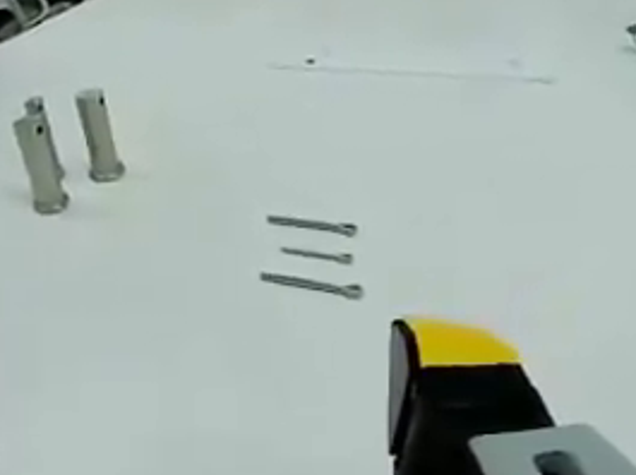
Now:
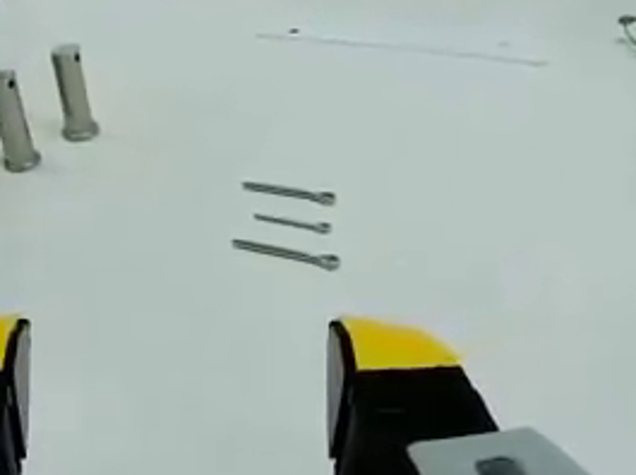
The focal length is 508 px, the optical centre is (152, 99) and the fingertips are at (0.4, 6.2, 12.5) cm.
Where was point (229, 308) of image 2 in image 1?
[259, 339]
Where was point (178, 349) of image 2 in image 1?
[212, 380]
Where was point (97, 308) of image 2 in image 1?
[131, 343]
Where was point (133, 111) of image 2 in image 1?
[157, 148]
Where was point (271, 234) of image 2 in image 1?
[297, 266]
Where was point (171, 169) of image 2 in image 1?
[197, 206]
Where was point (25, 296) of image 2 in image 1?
[57, 333]
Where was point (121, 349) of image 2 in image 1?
[156, 381]
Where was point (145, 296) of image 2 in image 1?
[177, 330]
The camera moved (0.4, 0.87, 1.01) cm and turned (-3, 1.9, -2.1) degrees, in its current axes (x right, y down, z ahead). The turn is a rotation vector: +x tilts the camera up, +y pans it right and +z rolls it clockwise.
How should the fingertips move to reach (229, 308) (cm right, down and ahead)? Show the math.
Match in image 1: (259, 339)
Lens distortion: too large to triangulate
Depth by eye ≈ 20.7 cm
Right of the camera ≈ 3.3 cm
Down from the camera ≈ 9.2 cm
Offset = (right, down, depth) - fingertips = (3.3, 9.2, 20.7) - (0.4, 6.2, 12.5) = (2.9, 3.0, 8.2) cm
Between the fingers? no
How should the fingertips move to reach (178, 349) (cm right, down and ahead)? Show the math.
Match in image 1: (212, 380)
Lens distortion: too large to triangulate
Depth by eye ≈ 19.0 cm
Right of the camera ≈ 1.1 cm
Down from the camera ≈ 10.2 cm
Offset = (right, down, depth) - fingertips = (1.1, 10.2, 19.0) - (0.4, 6.2, 12.5) = (0.7, 4.0, 6.5) cm
Between the fingers? no
